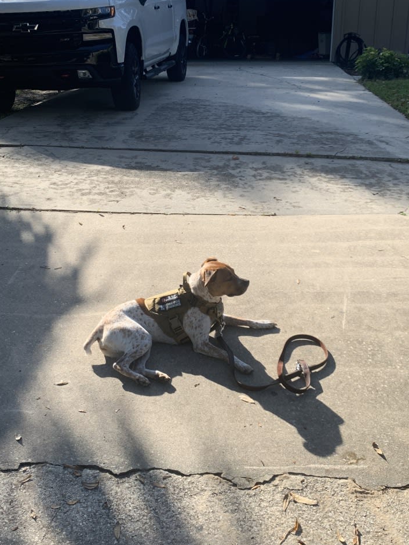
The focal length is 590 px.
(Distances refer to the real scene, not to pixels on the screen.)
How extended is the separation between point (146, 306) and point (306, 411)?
39.8 inches

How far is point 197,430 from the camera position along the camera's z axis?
2703 millimetres

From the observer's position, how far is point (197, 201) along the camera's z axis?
17.7 feet

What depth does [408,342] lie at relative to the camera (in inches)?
133

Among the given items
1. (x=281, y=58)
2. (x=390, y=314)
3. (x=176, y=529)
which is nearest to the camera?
(x=176, y=529)

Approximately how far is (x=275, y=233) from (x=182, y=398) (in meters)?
2.18

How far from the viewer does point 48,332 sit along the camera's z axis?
3.42m

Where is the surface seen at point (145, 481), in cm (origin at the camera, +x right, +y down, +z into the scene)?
(-24, 85, 242)

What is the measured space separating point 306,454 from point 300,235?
244 cm

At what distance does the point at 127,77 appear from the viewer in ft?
27.4

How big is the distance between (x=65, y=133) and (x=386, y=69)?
815 cm

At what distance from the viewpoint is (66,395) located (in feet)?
9.55

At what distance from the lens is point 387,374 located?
3.12 meters

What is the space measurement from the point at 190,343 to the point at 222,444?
84 cm

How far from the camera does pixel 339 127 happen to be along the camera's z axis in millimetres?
8163

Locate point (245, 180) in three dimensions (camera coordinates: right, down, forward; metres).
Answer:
(0.41, -0.92, 5.95)

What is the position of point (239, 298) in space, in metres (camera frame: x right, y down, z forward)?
(0.23, 0.17, 3.85)

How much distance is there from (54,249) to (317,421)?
249 centimetres

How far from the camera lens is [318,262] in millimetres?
4296

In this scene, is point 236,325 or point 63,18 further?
point 63,18

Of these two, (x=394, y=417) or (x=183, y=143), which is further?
(x=183, y=143)

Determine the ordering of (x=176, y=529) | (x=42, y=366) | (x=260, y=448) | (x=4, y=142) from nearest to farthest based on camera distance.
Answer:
(x=176, y=529) < (x=260, y=448) < (x=42, y=366) < (x=4, y=142)

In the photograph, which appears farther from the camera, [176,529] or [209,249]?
[209,249]
